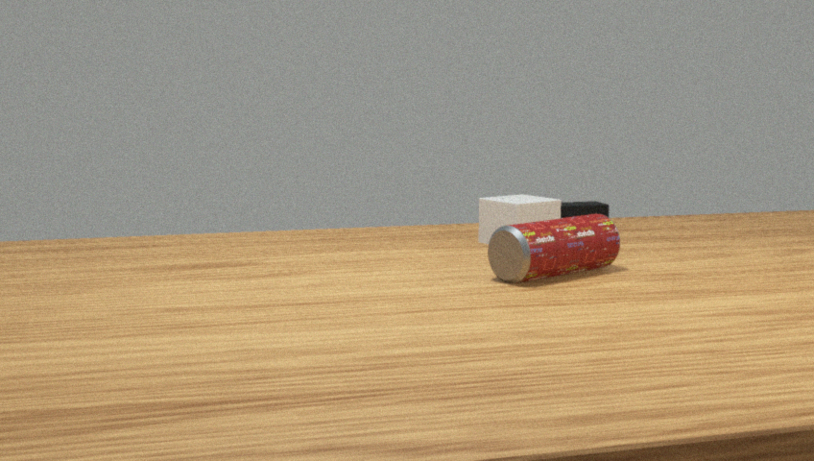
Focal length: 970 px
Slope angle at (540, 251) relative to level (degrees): 79
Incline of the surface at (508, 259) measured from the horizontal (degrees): 90
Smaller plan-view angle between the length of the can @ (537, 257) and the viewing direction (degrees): 50
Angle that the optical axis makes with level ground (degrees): 9
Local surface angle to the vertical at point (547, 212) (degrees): 0
